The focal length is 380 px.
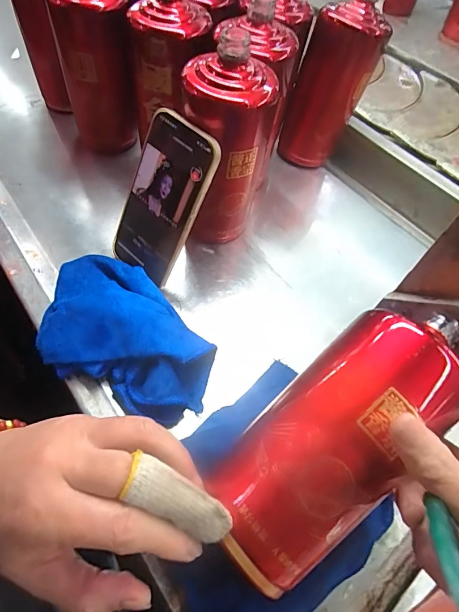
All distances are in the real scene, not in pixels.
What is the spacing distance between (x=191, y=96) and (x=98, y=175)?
217 millimetres

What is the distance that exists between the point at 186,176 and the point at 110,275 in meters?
0.121

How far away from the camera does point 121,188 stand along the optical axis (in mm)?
462

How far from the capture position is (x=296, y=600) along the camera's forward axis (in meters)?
0.236

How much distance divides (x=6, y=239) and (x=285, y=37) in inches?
13.58

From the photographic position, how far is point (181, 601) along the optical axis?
0.820 feet

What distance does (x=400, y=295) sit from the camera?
0.961ft

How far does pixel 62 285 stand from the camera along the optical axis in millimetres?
356

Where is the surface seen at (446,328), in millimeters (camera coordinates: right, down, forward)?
(144, 14, 258)

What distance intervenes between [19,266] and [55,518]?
28.4 cm

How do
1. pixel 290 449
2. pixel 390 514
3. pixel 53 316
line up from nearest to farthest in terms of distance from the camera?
1. pixel 290 449
2. pixel 390 514
3. pixel 53 316

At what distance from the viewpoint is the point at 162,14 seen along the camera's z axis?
34.9 cm

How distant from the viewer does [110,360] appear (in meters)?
0.316

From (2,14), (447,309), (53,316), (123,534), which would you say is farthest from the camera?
(2,14)

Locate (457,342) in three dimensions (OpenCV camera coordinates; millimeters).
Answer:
(153, 24, 261)

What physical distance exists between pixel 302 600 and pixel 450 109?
24.45 inches

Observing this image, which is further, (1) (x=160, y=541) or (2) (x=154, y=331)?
(2) (x=154, y=331)

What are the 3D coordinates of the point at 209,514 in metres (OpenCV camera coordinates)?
(-0.011, 0.105, 0.195)

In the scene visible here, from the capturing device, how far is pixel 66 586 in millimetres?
191

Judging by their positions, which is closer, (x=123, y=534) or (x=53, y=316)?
(x=123, y=534)

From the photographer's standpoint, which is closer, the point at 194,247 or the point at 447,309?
the point at 447,309

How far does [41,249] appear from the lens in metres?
0.404

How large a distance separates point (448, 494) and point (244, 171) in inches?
11.12
